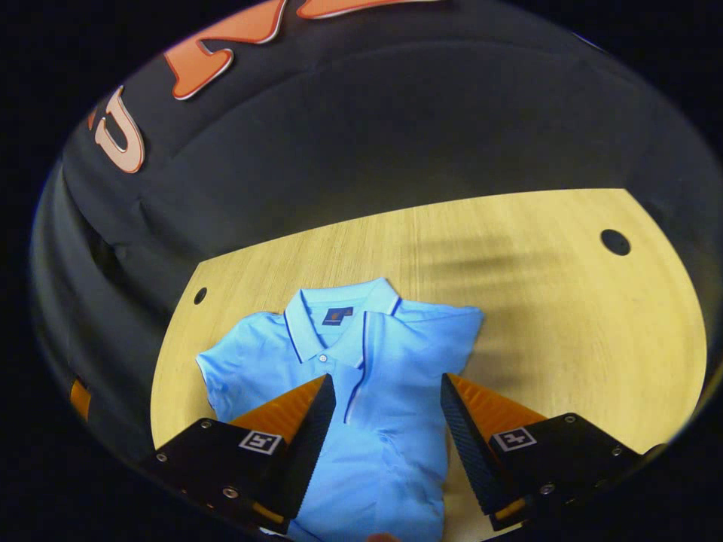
point-to-point distance the spot at column 233, row 321–the spot at column 572, row 354 (mm) ... 498
nearer to lens (the spot at column 233, row 321 / the spot at column 297, row 166) ... spot at column 297, row 166
nearer the camera, the spot at column 224, row 260 or the spot at column 529, row 366 ... spot at column 529, row 366
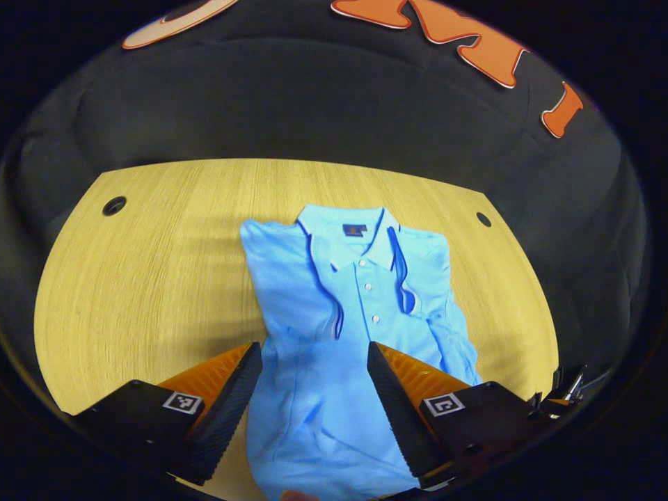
point-to-point distance the spot at column 242, row 106–the spot at column 200, row 242 (mm) ... 272
nearer to lens (the spot at column 447, row 128 / the spot at column 193, row 251) ... spot at column 193, row 251
nearer the camera, the spot at column 292, row 351 or the spot at column 436, row 197 ... spot at column 292, row 351
